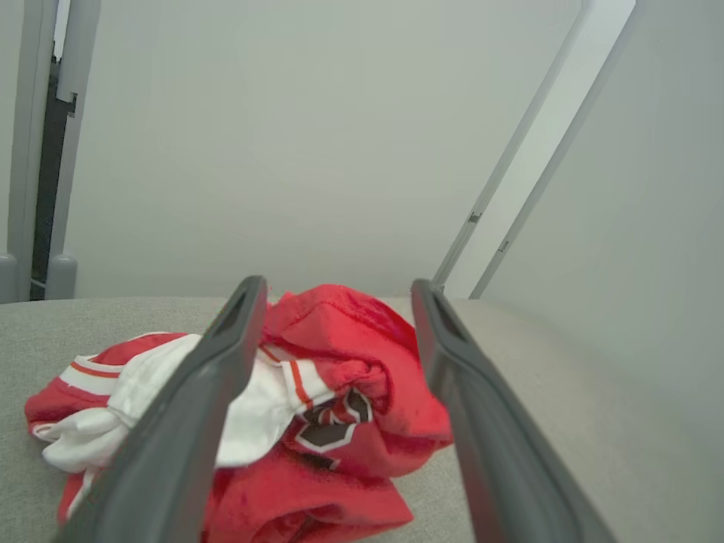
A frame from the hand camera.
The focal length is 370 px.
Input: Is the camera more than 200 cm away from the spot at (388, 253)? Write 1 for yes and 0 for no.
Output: 0
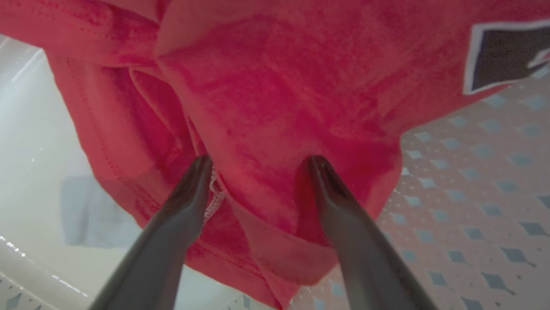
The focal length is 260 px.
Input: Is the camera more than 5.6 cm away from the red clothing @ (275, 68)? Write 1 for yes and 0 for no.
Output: 1
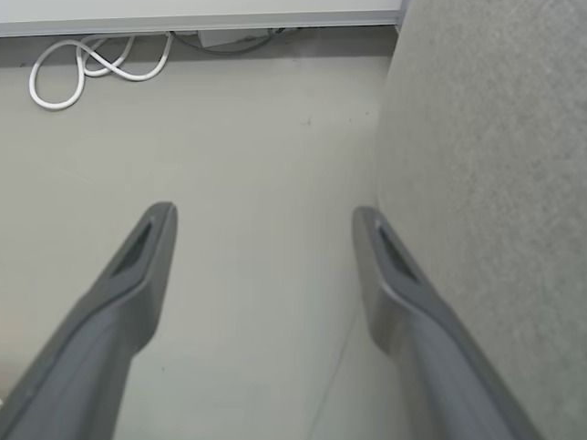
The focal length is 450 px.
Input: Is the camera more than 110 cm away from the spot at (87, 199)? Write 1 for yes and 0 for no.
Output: 0
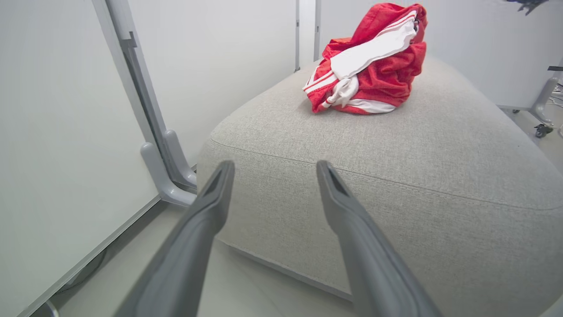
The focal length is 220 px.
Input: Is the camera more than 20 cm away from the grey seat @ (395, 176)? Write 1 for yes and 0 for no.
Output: 1
